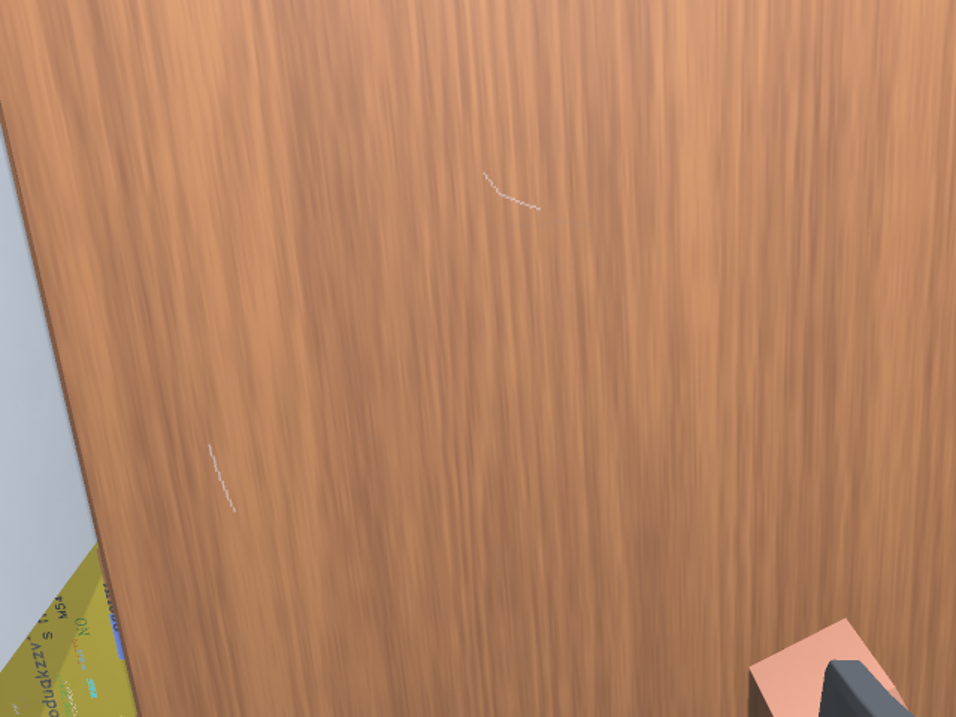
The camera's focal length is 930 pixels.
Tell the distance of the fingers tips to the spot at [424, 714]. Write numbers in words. thirteen centimetres
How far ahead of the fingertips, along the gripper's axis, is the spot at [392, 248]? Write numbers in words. ten centimetres
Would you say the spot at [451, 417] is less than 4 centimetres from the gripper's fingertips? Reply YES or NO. NO
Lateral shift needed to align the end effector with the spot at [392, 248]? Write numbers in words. left one centimetre
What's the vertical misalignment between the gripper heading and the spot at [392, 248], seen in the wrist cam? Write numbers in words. up four centimetres
